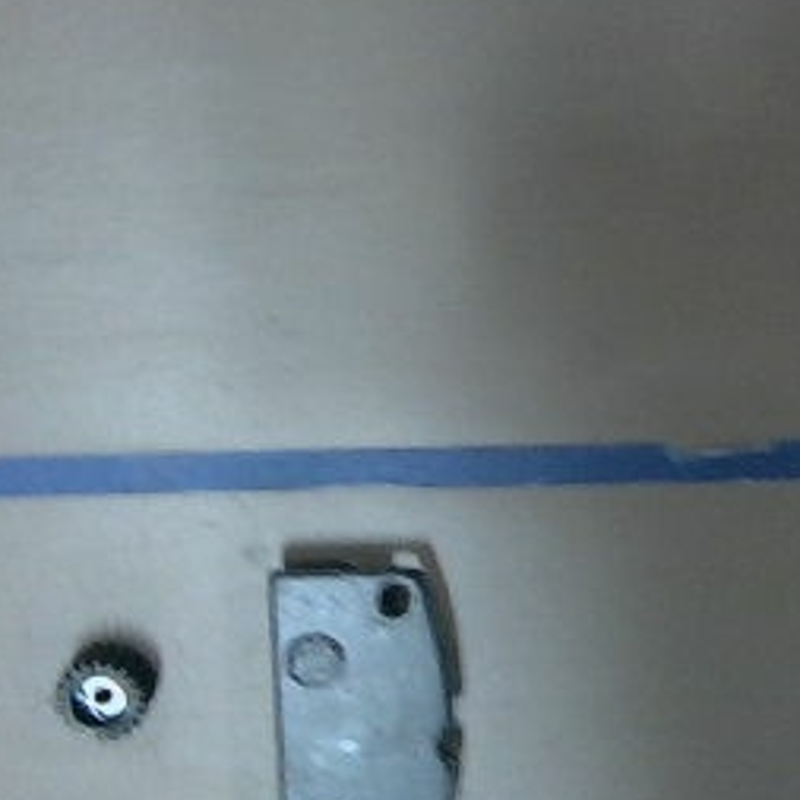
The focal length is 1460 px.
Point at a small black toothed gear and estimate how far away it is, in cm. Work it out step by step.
Position in the image: (109, 681)
Opposite edges: (86, 728), (128, 643)
Size in pixels = √((128 − 86)² + (728 − 643)²) = 95 px
Actual size ≈ 2.2 cm
Depth = focal length × actual size ÷ size in pixels = 1460 × 2.2 ÷ 95 = 33.8 cm
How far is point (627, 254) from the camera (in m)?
0.319
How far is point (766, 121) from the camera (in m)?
0.311
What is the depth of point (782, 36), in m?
0.306
